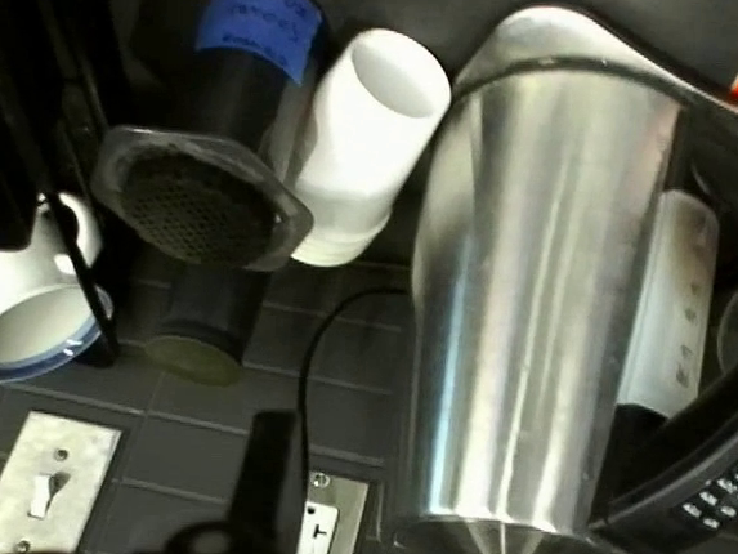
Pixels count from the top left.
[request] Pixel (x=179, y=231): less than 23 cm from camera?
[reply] No.
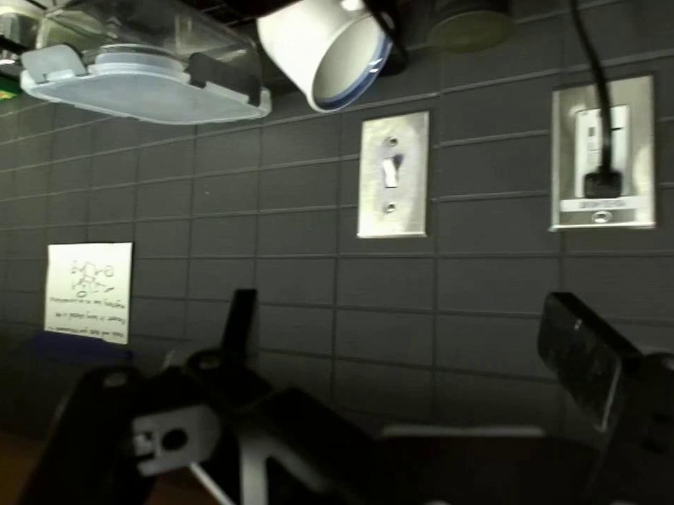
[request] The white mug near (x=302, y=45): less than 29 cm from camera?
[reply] No.
